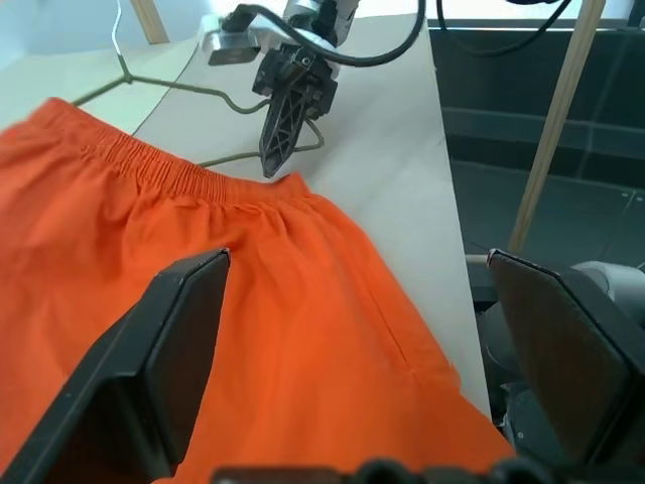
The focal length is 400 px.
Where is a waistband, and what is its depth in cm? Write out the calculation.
Position in the image: (157, 168)
Opposite edges: (28, 119), (279, 199)
Size in pixels = √((279 − 28)² + (199 − 119)²) = 263 px
True size ≈ 21.4 cm
Depth = focal length × true size / size in pixels = 400 × 21.4 / 263 = 32.5 cm
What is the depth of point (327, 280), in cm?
28.7
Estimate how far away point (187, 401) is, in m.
0.073
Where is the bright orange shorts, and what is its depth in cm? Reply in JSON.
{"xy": [333, 375], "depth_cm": 24.3}
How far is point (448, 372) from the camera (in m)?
0.236
